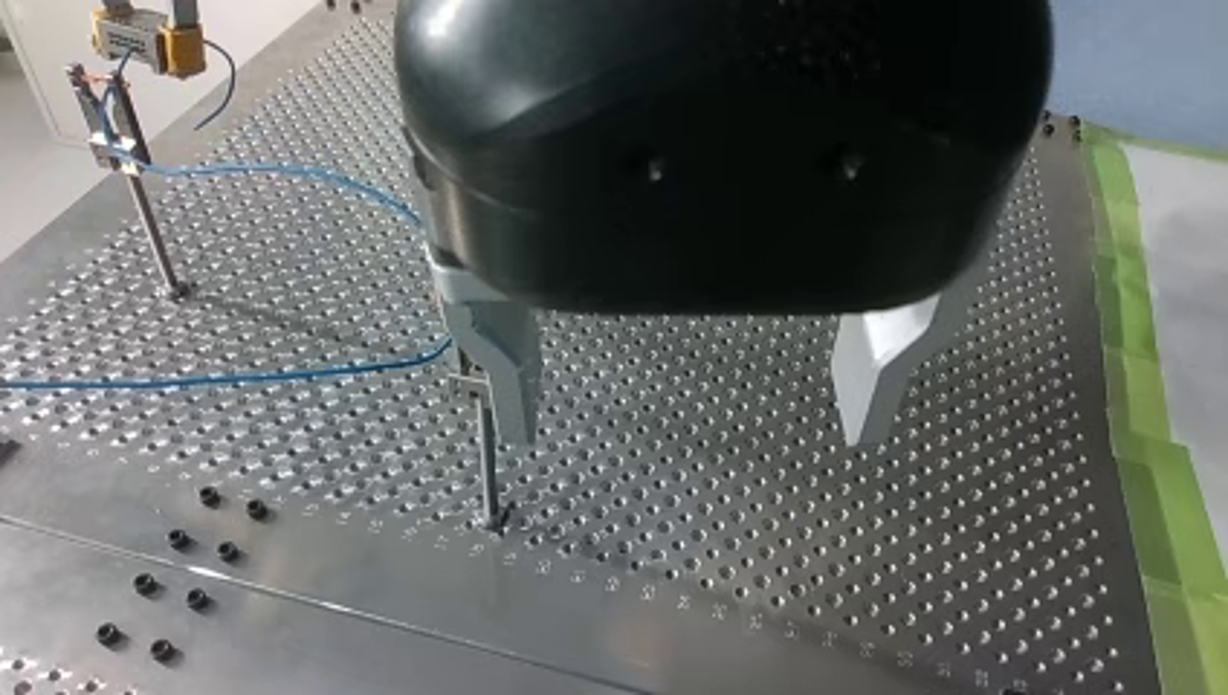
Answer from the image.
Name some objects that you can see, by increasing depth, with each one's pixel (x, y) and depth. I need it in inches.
1. metal post: [493, 516]; 20.1 in
2. metal post: [125, 114]; 20.8 in
3. green tape: [1177, 548]; 21.0 in

